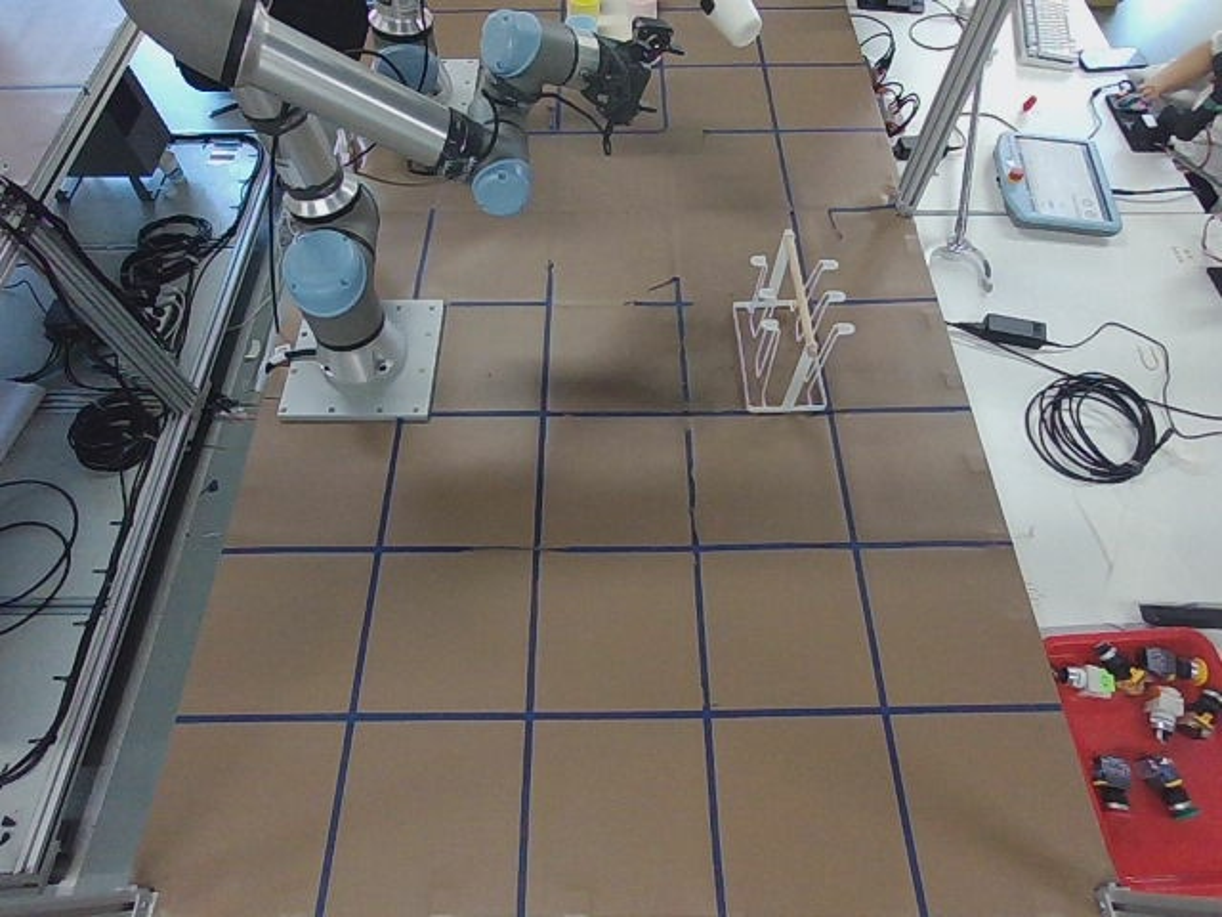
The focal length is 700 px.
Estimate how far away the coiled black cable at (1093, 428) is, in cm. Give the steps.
Physical size ≈ 20.2 cm
Edge pixels: (1053, 382), (1133, 475)
Apparent size = sqrt((1133 - 1053)^2 + (475 - 382)^2) = 123 px
Distance from the camera = focal length * physical size / apparent size = 700 * 20.2 / 123 = 115.0 cm
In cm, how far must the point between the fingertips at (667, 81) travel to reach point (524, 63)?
29.8
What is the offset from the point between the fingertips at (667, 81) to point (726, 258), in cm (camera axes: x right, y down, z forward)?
13.4, 21.1, 25.0
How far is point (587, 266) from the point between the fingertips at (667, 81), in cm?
35.8
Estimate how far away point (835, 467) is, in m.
1.125
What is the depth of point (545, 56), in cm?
90.8
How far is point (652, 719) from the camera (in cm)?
94.2
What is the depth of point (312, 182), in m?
1.027
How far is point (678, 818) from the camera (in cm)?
88.4
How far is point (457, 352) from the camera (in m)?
1.249
